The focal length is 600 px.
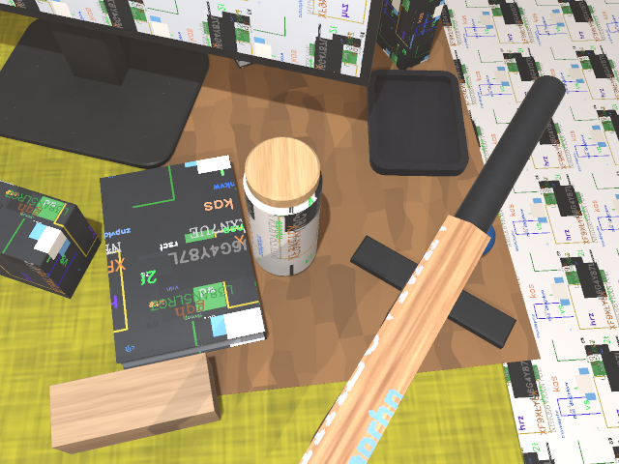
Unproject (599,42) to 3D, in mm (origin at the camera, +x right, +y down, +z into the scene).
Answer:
(884, -580, 1819)

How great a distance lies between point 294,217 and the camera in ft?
1.521

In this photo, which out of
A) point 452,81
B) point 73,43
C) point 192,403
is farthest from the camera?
point 452,81

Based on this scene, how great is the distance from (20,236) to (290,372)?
0.258 meters

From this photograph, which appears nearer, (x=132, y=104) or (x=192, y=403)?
(x=192, y=403)

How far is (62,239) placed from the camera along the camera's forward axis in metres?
0.509

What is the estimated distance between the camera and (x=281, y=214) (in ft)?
1.496

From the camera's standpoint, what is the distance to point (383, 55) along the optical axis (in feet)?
2.295

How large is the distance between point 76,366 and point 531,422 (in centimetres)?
108.7

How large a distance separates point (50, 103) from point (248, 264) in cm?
29.4

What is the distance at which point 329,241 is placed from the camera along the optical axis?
1.936ft

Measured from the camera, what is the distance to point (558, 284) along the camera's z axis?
1458 mm

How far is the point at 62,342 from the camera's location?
21.18 inches

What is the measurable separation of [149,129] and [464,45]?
1404mm

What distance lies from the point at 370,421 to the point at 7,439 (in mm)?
408

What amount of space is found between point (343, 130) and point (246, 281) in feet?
0.699

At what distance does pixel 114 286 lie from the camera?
536 mm

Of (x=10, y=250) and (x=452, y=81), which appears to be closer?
(x=10, y=250)

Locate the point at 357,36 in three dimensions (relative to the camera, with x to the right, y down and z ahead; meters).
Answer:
(0.040, -0.163, 0.496)

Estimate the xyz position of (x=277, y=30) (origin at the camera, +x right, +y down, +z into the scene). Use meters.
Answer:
(-0.028, -0.173, 0.512)

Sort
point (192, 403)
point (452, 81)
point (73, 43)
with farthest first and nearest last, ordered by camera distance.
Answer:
point (452, 81) → point (73, 43) → point (192, 403)

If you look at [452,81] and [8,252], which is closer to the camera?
[8,252]

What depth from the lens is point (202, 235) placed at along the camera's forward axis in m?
0.561
